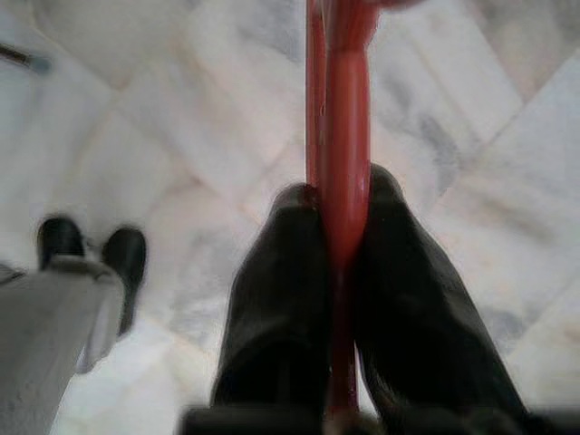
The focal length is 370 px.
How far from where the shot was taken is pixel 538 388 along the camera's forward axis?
81.1cm

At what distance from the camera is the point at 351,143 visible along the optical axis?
65 millimetres

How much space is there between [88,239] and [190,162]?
21.4 cm

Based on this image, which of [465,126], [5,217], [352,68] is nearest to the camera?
[352,68]

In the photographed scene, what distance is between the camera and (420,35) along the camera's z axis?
66.7cm

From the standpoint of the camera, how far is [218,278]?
643 millimetres

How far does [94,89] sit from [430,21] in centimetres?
60.1

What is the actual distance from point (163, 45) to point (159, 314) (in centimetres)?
45.5

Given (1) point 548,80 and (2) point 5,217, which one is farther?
(1) point 548,80

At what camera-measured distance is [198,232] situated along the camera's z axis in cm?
63.3

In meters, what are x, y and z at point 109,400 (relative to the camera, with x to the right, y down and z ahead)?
(-0.319, 0.327, 0.634)

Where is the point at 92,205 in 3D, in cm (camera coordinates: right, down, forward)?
(-33.1, -1.3, 60.7)

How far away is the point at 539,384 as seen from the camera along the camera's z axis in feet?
2.66

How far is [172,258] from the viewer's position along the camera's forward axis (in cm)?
62.9

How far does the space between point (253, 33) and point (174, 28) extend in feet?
0.43

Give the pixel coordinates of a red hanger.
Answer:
(340,136)

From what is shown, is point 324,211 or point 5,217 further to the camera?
point 5,217

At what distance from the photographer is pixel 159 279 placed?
628 mm
